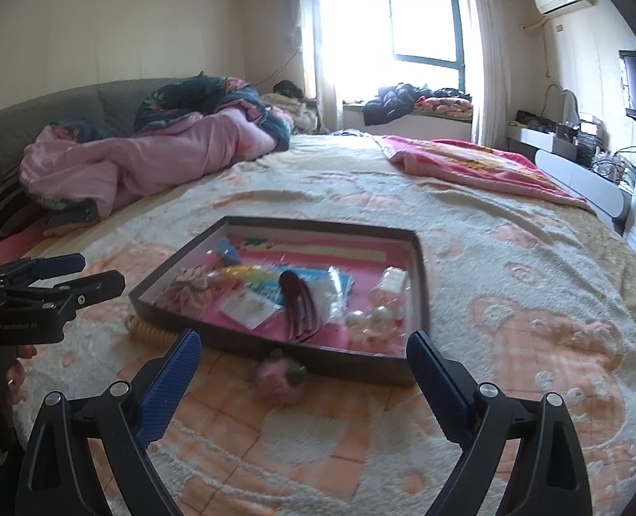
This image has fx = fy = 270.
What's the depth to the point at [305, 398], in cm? 18.9 centimetres or so.
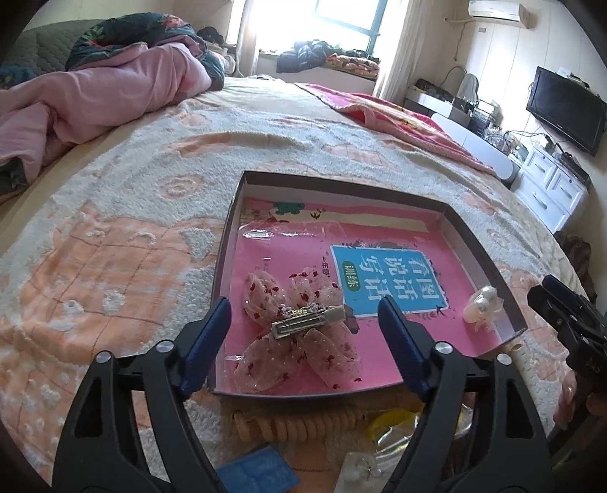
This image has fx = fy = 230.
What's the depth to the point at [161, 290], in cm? 16.6 centimetres or so.
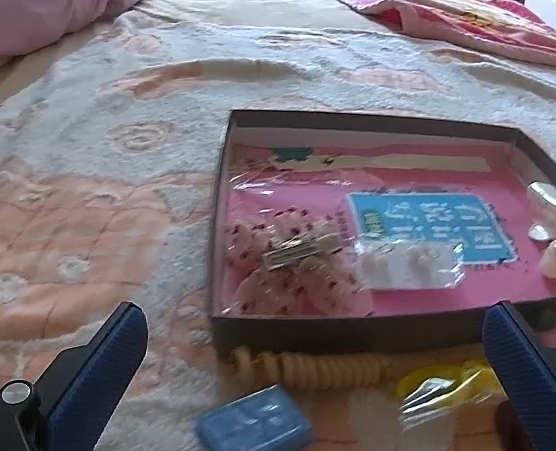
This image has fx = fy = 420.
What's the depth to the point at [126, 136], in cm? 39.9 centimetres or so.
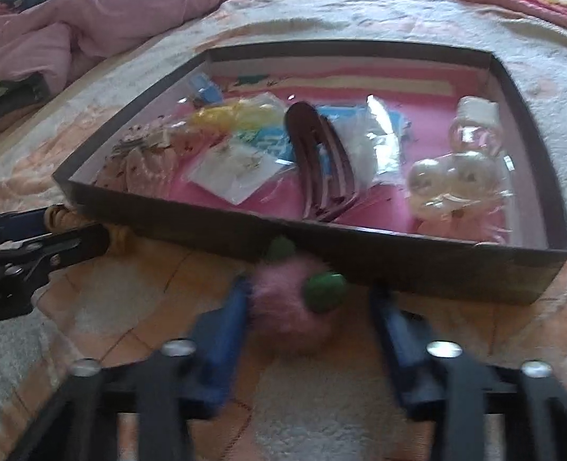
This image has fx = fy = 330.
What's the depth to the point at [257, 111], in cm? 20.5 centimetres or so.
